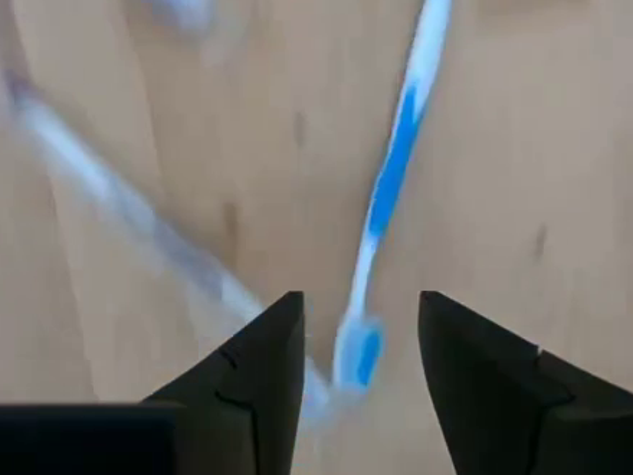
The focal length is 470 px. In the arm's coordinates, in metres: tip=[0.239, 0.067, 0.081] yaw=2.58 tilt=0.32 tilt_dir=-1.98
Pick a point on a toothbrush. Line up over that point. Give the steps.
Toothbrush: pixel (357, 350)
Spot straight below the gripper: (350, 264)
Offset right in the image ≈ 0.003 m
Offset up in the image ≈ -0.037 m
Image right, in the arm's axes = (cos(yaw), sin(yaw)) = (cos(2.58), sin(2.58)) = (-0.846, 0.533)
Image up, in the arm's axes = (-sin(yaw), cos(yaw)) = (-0.533, -0.846)
Move = offset right × image right + offset up × image up = 0.003 × (-0.846, 0.533) + (-0.037) × (-0.533, -0.846) = (0.017, 0.033) m
Target = tip + move = (0.239, 0.067) + (0.017, 0.033) = (0.256, 0.100) m
Distance to move = √(0.017² + 0.033²) = 0.037 m
Lined up before moving (within 0.02 m)? 0.037 ≥ 0.02, so no
